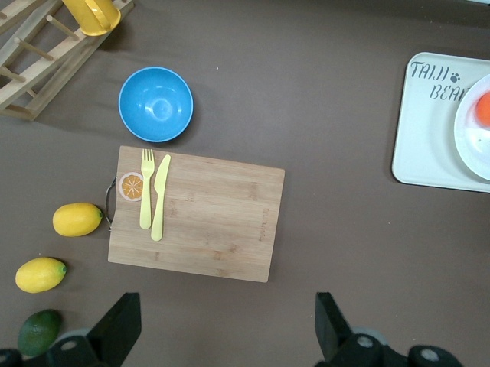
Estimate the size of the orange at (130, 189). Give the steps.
Real size ≈ 5.6 cm
Opposite edges: (130, 172), (130, 200)
Size in pixels = 200 - 172 = 28 px
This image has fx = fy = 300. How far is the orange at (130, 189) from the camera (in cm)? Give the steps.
Distance = focal length × real size / size in pixels = 300 × 5.6 / 28 = 60.0 cm
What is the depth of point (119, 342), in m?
0.12
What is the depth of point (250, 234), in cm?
60.1
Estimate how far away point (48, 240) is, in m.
0.60
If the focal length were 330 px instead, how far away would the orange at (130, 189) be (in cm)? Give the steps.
Distance = focal length × real size / size in pixels = 330 × 5.6 / 28 = 66.0 cm
